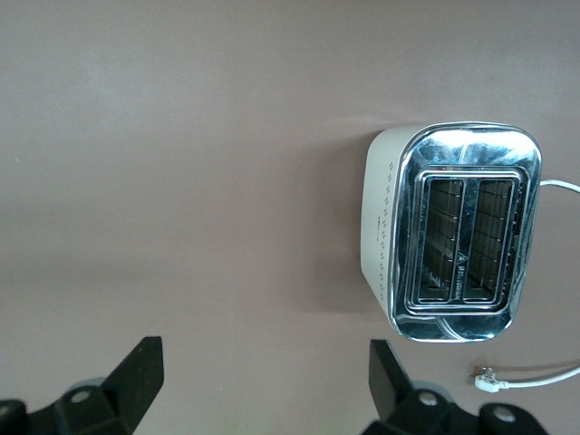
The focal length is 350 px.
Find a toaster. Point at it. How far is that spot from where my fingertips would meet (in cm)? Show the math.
Where the fingertips would meet: pixel (269, 346), depth: about 16.4 cm
Toaster: pixel (449, 192), depth: about 38.2 cm
Forward = object depth - fingertip depth = 38.2 - 16.4 = 21.8 cm
Right of the fingertips: about 18.3 cm
Down from the fingertips: about -8.9 cm
Straight-line distance = sqrt(forward^2 + right^2 + down^2) = sqrt(21.8^2 + 18.3^2 + (-8.9)^2) = 29.8 cm
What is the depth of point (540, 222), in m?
0.561
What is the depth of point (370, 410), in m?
0.636
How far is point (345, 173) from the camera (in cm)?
53.6
